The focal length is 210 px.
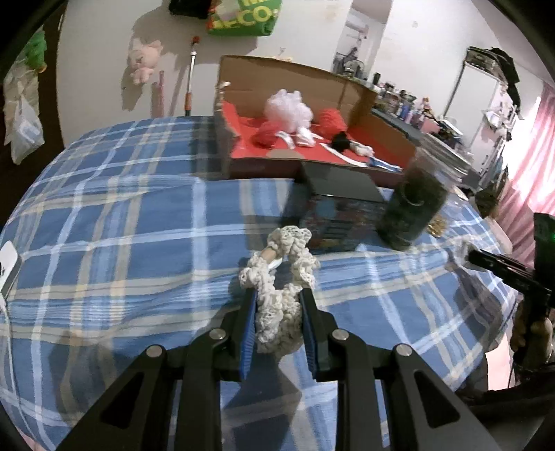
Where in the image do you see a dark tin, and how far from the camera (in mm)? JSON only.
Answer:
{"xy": [338, 208], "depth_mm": 145}

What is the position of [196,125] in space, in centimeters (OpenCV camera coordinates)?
(-15.1, -21.3, 33.1)

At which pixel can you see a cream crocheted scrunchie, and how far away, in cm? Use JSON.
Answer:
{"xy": [281, 278], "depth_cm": 15.3}

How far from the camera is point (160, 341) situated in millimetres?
104

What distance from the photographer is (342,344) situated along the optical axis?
0.071 m

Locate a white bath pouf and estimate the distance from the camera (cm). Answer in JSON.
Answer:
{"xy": [288, 111], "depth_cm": 32.4}

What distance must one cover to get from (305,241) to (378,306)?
9.0cm

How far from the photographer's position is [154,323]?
11.0 centimetres

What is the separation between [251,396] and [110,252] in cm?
15.1

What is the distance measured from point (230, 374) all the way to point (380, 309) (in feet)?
0.458

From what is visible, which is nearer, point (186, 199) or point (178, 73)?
point (186, 199)

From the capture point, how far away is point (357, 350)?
6.7cm

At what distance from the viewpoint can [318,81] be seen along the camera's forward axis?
363mm

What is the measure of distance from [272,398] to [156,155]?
0.299m

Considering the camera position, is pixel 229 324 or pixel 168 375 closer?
pixel 168 375

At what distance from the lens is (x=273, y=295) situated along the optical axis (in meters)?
0.113

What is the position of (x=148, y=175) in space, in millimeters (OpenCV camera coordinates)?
(-145, -73, 197)

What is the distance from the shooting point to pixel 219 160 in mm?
255

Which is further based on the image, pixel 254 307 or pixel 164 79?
pixel 164 79

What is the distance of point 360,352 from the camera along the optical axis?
2.58 inches
